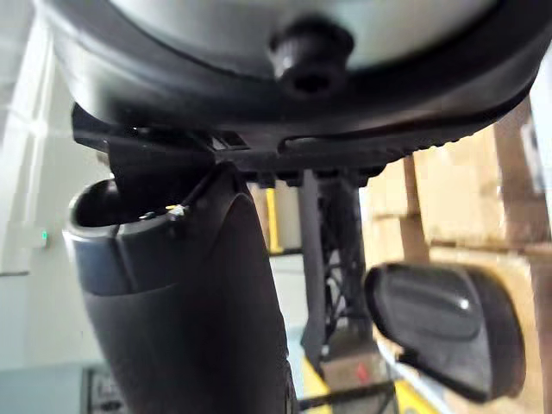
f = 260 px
Point (535, 329) is farther from the camera than point (94, 269) by 197 mm.
Point (509, 122) is farther from the camera than point (496, 53) by 216 mm.
The boxes @ (487, 190) is farther from the camera than point (151, 209) by 218 mm.
The distance from the camera to point (224, 207) is 67 mm.
Looking through the camera, point (278, 387) is about 84 mm away.
